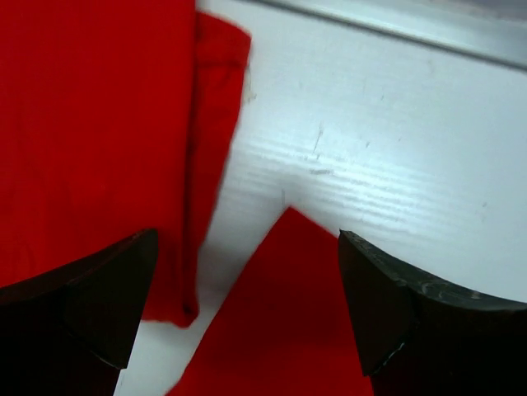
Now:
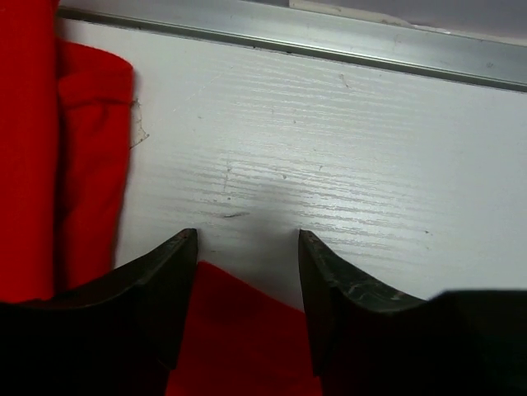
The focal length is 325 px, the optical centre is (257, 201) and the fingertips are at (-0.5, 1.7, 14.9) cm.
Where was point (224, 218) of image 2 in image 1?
[311, 173]
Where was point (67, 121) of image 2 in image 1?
[199, 79]
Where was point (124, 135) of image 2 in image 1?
[238, 95]
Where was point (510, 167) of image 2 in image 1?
out of view
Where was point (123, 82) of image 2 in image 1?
[244, 50]
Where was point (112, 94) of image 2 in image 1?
[235, 59]
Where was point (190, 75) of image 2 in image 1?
[297, 48]
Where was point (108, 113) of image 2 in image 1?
[229, 75]
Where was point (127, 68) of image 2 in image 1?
[247, 38]
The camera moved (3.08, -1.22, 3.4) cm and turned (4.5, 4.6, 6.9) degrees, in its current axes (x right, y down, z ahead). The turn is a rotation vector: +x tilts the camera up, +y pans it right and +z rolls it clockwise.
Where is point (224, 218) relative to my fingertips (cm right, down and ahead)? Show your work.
In image 1: (311, 173)
Lens distortion: small
With the camera's turn undone = (311, 173) rotated by (-4.5, -4.6, -6.9) degrees = (282, 194)
Parallax in x = 282 - 224 = 58 px
Pixels from centre = 282 - 257 = 25 px
Depth = (focal length * move right - pixels from centre * move ahead) / parallax = (325 * 3.08 - 25 * 3.4) / 58 = (1001 - 85) / 58 = 916 / 58 = 15.8 cm
Right of the camera = (x - centre x) * depth / focal length = (224 - 257) * 15.8 / 325 = -1.6 cm
Down from the camera = (y - centre y) * depth / focal length = (218 - 201) * 15.8 / 325 = 0.8 cm
Offset = (right, down, depth) - fingertips = (-1.6, 0.8, 15.8) - (-0.5, 1.7, 14.9) = (-1.1, -0.9, 0.9) cm
Between the fingers? maybe
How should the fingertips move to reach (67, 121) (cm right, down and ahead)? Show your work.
In image 1: (199, 79)
Lens distortion: small
With the camera's turn undone = (199, 79) rotated by (-4.5, -4.6, -6.9) degrees = (161, 115)
Parallax in x = 161 - 67 = 94 px
Pixels from centre = 161 - 257 = -96 px
Depth = (focal length * move right - pixels from centre * move ahead) / parallax = (325 * 3.08 - (-96) * 3.4) / 94 = (1001 - (-326.4)) / 94 = 1327.4 / 94 = 14.1 cm
Right of the camera = (x - centre x) * depth / focal length = (67 - 257) * 14.1 / 325 = -8.2 cm
Down from the camera = (y - centre y) * depth / focal length = (121 - 201) * 14.1 / 325 = -3.5 cm
Offset = (right, down, depth) - fingertips = (-8.2, -3.5, 14.1) - (-0.5, 1.7, 14.9) = (-7.7, -5.2, -0.8) cm
Between the fingers? no
